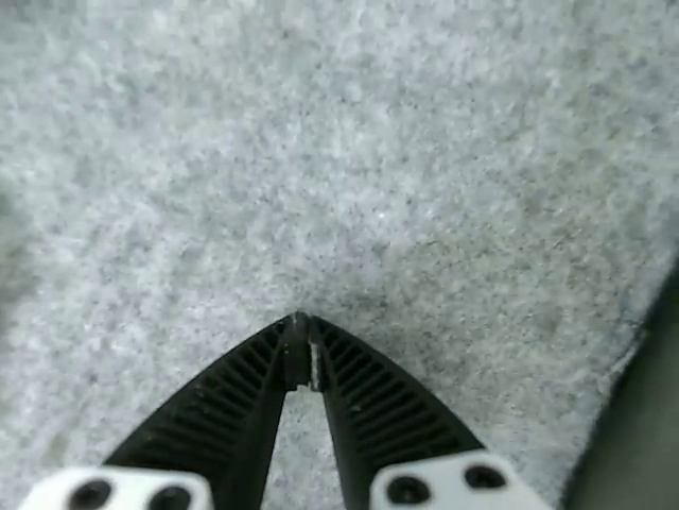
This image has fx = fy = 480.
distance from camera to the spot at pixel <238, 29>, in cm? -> approximately 10.4 cm
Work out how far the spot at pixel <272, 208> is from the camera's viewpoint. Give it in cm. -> approximately 11.4 cm
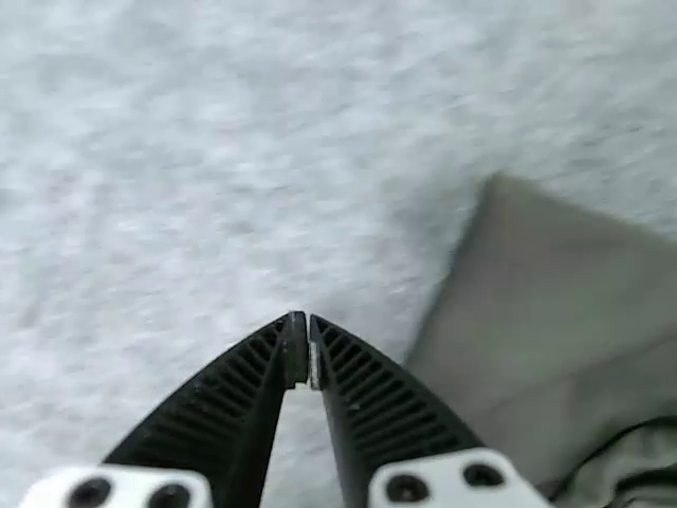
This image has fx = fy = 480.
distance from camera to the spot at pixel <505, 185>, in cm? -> approximately 15.6 cm
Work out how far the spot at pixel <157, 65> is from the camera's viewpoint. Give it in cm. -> approximately 13.9 cm
